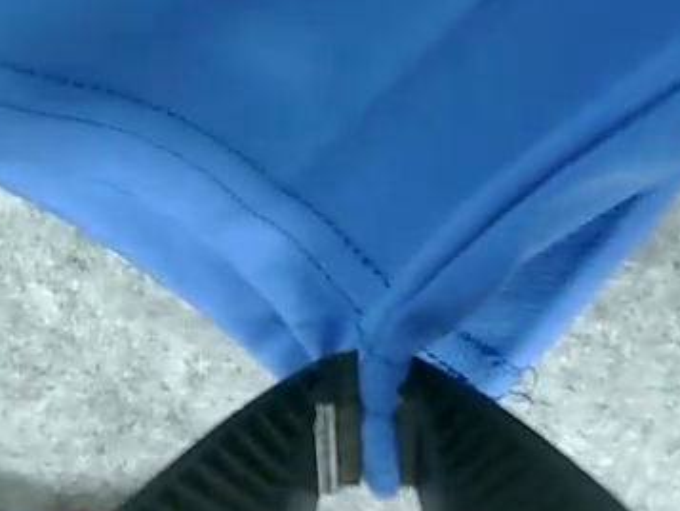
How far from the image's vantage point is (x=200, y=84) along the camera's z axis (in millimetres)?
140

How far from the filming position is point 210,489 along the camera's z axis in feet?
0.334

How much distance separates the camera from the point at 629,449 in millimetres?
185

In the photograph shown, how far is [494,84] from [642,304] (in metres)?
0.063

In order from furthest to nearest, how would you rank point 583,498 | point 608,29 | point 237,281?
1. point 237,281
2. point 608,29
3. point 583,498

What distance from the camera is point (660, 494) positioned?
0.625ft

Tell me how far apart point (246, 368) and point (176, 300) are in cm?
2.0

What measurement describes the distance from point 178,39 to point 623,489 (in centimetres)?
13.5

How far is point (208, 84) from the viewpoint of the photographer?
5.52 inches

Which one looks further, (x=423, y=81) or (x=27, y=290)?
(x=27, y=290)

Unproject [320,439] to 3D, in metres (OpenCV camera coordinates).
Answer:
(-0.002, 0.025, 0.118)

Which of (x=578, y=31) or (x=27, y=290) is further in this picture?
(x=27, y=290)

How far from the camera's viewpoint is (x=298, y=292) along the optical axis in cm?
14.9

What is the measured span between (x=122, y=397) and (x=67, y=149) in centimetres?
6.0

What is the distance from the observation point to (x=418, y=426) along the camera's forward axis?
0.118 m

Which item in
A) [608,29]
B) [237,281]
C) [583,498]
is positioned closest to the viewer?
[583,498]

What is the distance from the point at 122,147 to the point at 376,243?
0.043 meters

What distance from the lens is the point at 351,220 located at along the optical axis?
0.476 ft

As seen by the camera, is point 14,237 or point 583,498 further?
point 14,237

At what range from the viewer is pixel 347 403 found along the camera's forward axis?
0.399 ft

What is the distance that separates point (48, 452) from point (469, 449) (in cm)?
11.0

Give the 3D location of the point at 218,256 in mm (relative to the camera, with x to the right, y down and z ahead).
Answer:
(-21, 0, 149)

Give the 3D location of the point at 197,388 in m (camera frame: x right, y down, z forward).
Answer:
(-0.029, 0.027, 0.179)
